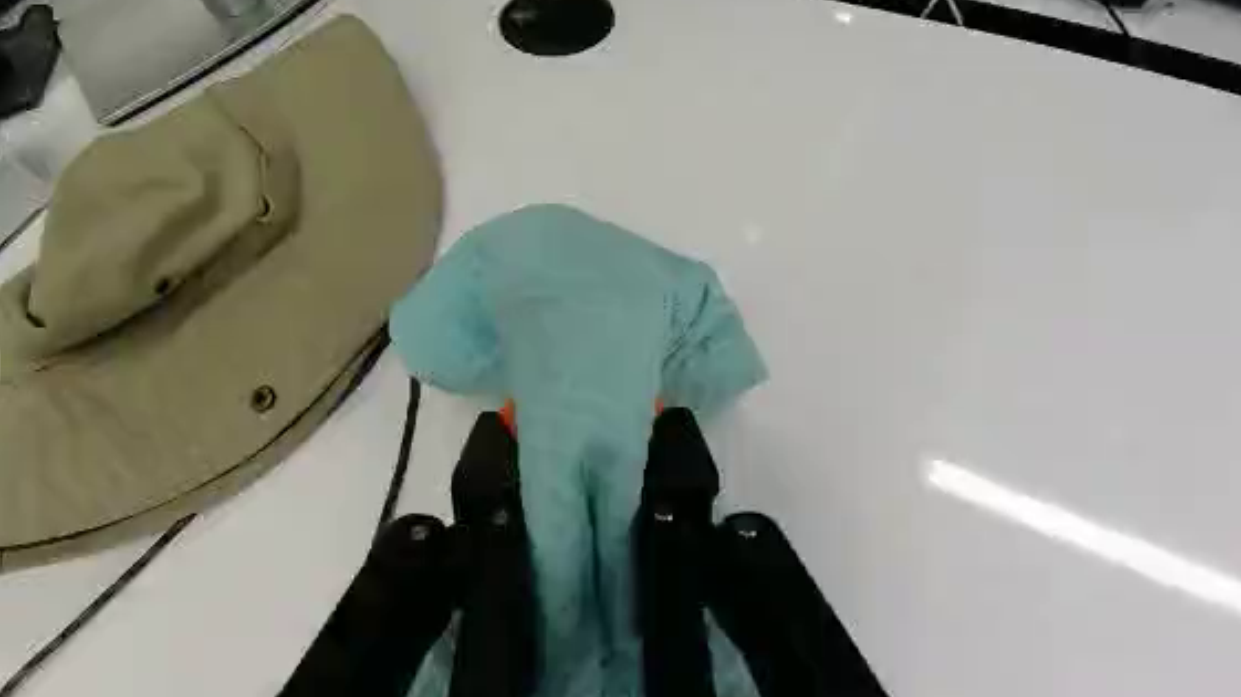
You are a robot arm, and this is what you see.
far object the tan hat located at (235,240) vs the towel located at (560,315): tan hat
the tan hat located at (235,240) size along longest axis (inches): 12
